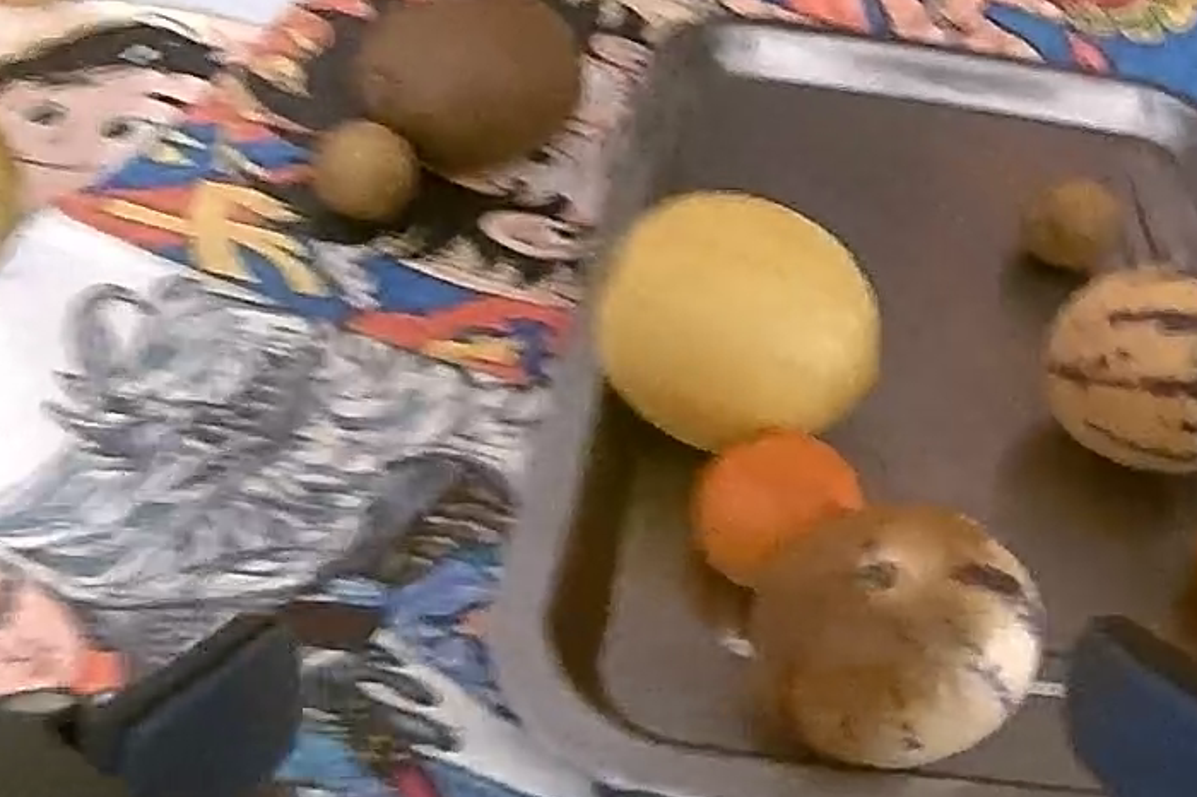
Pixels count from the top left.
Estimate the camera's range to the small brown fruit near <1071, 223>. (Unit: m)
About 0.35 m.
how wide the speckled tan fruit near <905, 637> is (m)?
About 0.05 m.
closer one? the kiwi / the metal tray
The kiwi.
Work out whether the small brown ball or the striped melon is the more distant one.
The small brown ball.
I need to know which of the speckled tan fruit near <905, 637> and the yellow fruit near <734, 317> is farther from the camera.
The yellow fruit.
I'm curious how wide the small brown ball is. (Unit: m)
About 0.03 m.
